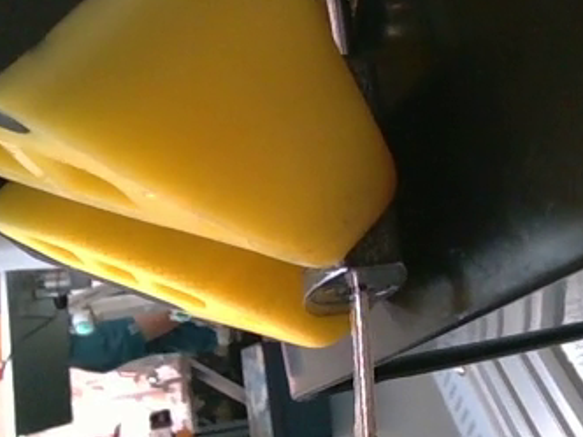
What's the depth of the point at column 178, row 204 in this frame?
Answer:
Looks like 0.071 m.
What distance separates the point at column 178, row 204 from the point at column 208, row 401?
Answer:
Best guess: 3.897 m.
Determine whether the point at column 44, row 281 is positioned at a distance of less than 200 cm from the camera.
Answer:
yes
